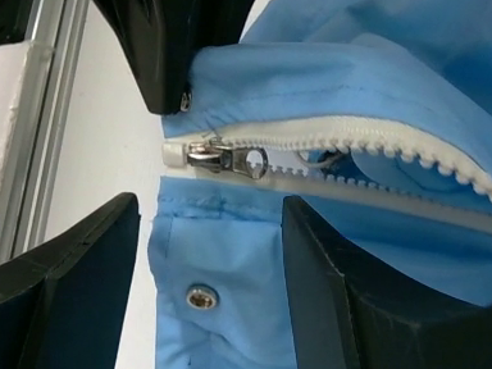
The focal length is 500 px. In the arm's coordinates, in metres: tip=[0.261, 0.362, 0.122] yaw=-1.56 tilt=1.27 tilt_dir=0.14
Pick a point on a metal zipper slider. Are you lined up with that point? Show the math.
Metal zipper slider: at (212, 156)
Going straight down, the gripper lands at: (230, 218)
Error right in the picture ≈ -0.002 m
Error up in the picture ≈ 0.018 m
Picture right, in the arm's axes = (cos(yaw), sin(yaw)) = (cos(-1.56), sin(-1.56)) = (0.011, -1.000)
Picture up, in the arm's axes = (-sin(yaw), cos(yaw)) = (1.000, 0.011)
Move = error right × picture right + error up × picture up = -0.002 × (0.011, -1.000) + 0.018 × (1.000, 0.011) = (0.018, 0.002) m
Goal = tip + move = (0.261, 0.362) + (0.018, 0.002) = (0.279, 0.364) m
Length of the move = √(0.018² + 0.002²) = 0.018 m
Lined up (within 0.02 m)? 0.018 < 0.02, so yes
